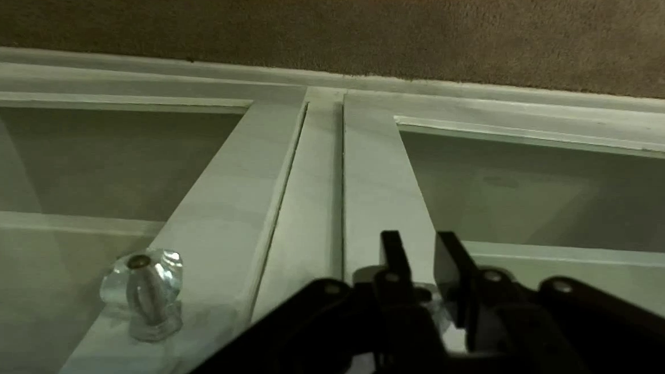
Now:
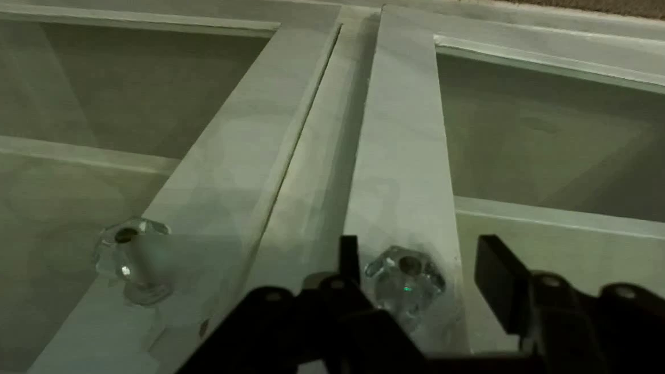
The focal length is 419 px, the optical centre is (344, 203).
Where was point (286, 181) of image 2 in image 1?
[278, 229]
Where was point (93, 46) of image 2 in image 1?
[61, 131]
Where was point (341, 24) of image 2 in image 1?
[307, 102]
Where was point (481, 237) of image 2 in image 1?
on the gripper
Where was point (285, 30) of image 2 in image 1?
[258, 106]
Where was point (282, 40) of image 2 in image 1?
[257, 113]
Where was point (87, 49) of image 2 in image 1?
[54, 134]
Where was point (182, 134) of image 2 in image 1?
[149, 215]
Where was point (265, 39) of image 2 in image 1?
[239, 114]
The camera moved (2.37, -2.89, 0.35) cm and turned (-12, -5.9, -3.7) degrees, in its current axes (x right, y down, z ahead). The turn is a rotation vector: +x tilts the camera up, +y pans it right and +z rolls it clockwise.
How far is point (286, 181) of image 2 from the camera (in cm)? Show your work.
In image 1: (278, 229)
Lens distortion: small
With the camera's turn undone = (278, 229) rotated by (12, 5.9, 3.7) degrees = (323, 138)
Disparity in y = 138 − 181 = -43 px
Pixels from centre = 138 − 203 = -65 px
Depth = (focal length × move down − pixels from centre × move ahead) / disparity = (419 × (-2.89) − (-65) × 0.35) / (-43) = (-1210.91 − (-22.75)) / (-43) = -1188.16 / (-43) = 27.6 cm
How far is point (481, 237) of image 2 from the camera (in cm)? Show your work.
In image 1: it moves with the camera, so can't triangulate
Depth by eye ≈ 16.2 cm
